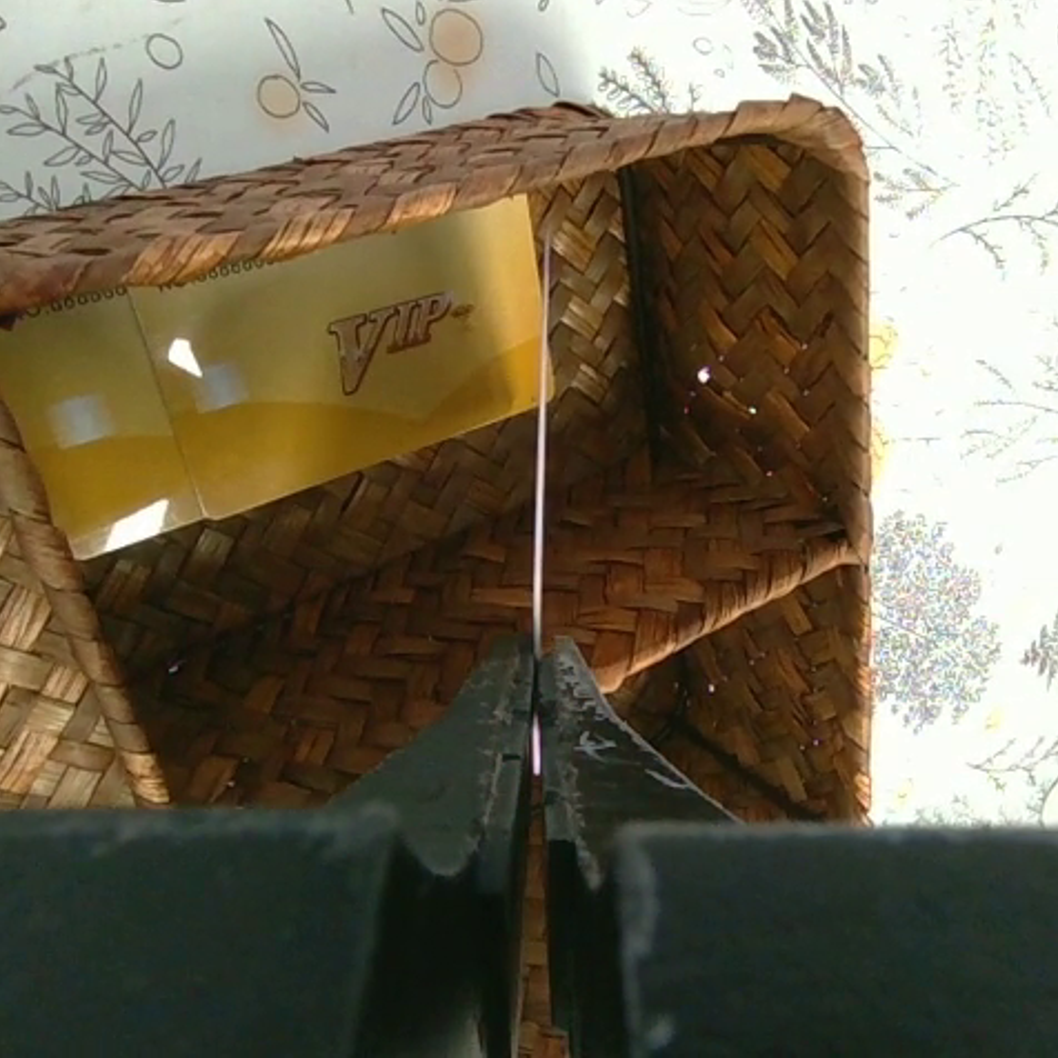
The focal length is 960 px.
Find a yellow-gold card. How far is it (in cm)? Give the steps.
Pixel: (336, 356)
Edge pixels: (167, 406), (539, 315)
Span in the image = sqrt((539 - 167)**2 + (406 - 315)**2) = 383 px
Real span ~ 8.2 cm
Distance from the camera = focal length * real span / span in the image = 960 * 8.2 / 383 = 20.6 cm
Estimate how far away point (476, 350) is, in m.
0.212
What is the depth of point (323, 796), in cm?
16.4
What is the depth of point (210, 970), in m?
0.031
